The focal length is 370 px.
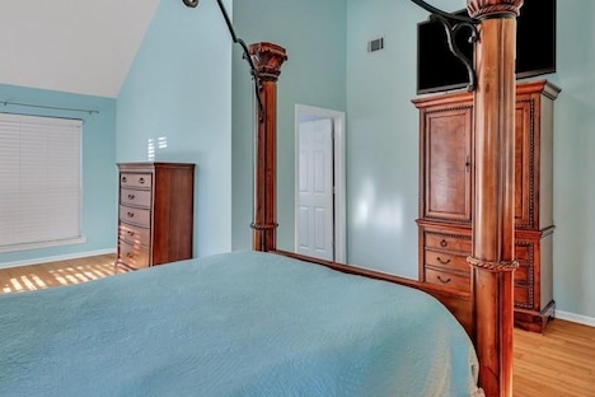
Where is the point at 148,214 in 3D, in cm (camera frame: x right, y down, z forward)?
(-145, 15, 378)

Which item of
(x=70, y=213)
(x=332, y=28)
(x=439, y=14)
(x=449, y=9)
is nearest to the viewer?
(x=439, y=14)

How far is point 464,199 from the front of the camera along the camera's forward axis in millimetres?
3050

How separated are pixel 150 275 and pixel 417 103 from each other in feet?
8.91

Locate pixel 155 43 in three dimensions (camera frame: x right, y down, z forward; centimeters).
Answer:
(-181, -200, 483)

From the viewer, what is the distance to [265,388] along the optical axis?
2.71ft

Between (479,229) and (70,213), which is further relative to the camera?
(70,213)

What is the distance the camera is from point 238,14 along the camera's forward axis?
3532mm

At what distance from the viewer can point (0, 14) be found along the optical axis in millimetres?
4306

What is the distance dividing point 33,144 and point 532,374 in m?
6.08

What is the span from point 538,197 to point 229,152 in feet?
8.85

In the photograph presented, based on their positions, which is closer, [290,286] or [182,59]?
[290,286]

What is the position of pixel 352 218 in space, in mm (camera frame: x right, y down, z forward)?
(704, 238, 4637)

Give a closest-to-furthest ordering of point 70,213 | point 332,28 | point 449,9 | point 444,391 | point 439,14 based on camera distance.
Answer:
1. point 444,391
2. point 439,14
3. point 449,9
4. point 332,28
5. point 70,213

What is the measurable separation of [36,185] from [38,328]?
509cm

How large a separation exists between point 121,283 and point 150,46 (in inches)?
171

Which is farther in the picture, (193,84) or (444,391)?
(193,84)

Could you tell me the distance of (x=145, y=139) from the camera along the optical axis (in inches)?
198

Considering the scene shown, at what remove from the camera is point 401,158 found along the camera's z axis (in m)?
4.10

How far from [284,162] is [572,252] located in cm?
279

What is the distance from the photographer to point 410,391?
1.02 meters

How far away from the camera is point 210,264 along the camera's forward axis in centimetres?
176

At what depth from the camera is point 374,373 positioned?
3.15 feet
